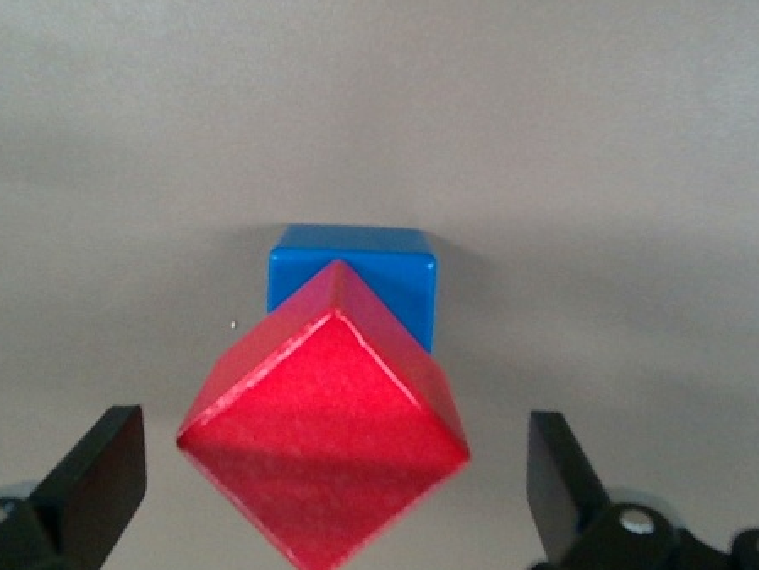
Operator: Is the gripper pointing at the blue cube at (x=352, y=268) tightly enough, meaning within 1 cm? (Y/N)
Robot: N.
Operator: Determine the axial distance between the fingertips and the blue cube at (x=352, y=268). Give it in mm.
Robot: 33 mm from the fingertips.
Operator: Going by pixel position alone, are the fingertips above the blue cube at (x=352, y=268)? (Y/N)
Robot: N.
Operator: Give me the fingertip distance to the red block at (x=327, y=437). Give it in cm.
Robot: Distance is 1.3 cm.
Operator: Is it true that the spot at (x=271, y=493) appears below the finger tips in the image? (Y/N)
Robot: Y.
